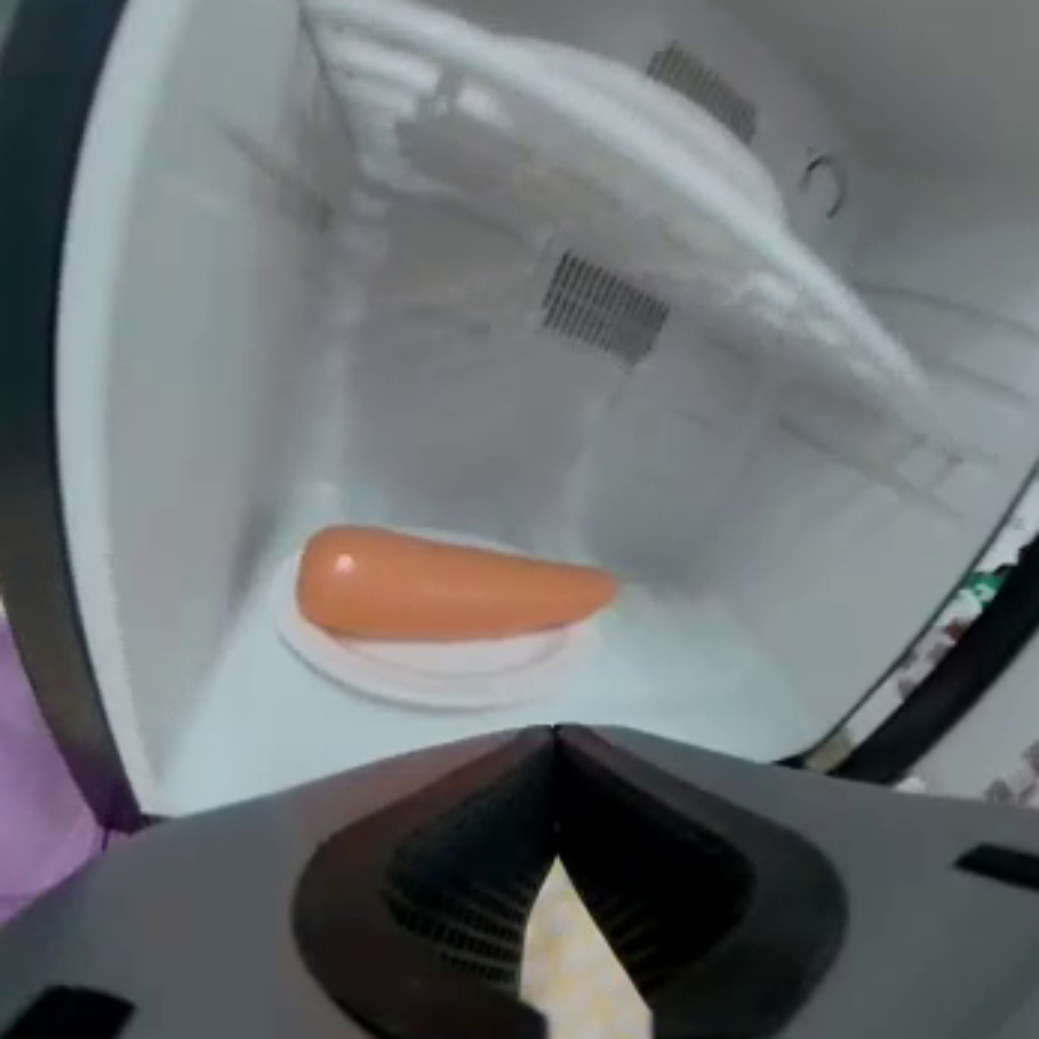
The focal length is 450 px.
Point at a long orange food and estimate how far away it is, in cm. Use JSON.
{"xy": [372, 582], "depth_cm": 18.2}
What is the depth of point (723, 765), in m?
0.079
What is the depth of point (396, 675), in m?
0.180
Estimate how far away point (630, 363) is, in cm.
29.6
